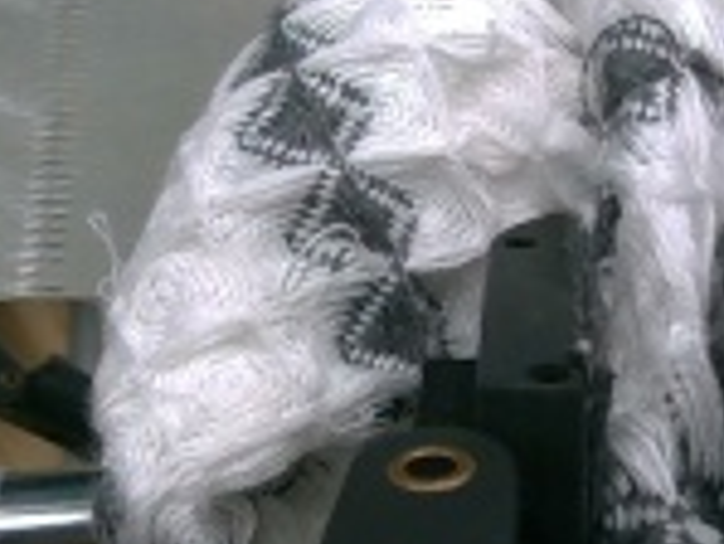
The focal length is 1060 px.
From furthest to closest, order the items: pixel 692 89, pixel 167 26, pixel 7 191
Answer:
pixel 167 26, pixel 7 191, pixel 692 89

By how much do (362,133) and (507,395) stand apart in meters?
0.035

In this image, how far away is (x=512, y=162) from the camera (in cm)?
10.2

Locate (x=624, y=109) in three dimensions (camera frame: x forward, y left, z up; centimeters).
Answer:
(9.5, -2.4, 1.5)

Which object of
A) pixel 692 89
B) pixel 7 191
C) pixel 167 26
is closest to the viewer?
pixel 692 89

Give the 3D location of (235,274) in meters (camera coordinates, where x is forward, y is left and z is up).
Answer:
(0.099, 0.011, 0.000)

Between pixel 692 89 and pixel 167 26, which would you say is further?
pixel 167 26

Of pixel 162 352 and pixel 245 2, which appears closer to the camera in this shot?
pixel 162 352

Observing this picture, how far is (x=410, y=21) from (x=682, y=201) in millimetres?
34

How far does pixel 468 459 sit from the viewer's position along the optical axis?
0.239ft

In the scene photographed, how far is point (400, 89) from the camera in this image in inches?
4.03

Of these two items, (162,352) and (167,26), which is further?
(167,26)

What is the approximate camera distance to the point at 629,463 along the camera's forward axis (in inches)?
3.29

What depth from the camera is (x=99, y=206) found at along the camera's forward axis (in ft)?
0.478

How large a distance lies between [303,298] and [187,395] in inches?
0.51

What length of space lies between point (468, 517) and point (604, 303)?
0.031 m

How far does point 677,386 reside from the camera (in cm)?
8.5

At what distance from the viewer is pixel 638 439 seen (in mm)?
84

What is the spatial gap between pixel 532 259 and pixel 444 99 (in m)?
0.020

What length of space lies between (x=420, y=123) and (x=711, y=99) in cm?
2.9

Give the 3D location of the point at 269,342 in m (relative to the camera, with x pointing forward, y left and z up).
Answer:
(0.097, 0.008, -0.006)

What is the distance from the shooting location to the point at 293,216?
0.327 feet

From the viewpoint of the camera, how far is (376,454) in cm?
7.4
